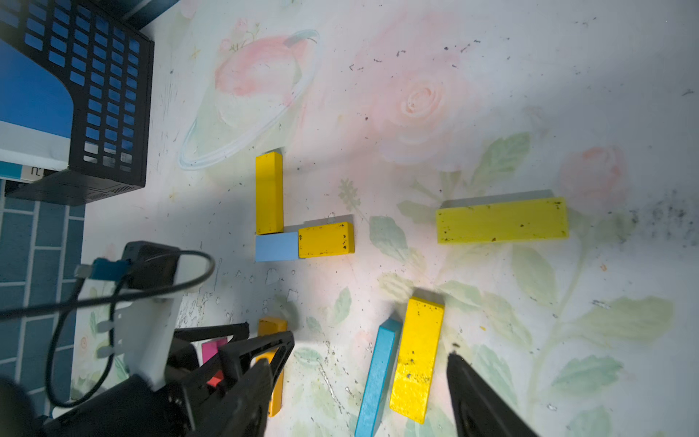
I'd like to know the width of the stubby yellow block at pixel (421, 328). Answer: roughly 29 mm
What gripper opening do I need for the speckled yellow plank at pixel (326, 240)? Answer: roughly 29 mm
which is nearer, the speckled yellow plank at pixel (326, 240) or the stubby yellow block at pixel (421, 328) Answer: the stubby yellow block
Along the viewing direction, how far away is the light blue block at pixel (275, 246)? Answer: roughly 277 mm
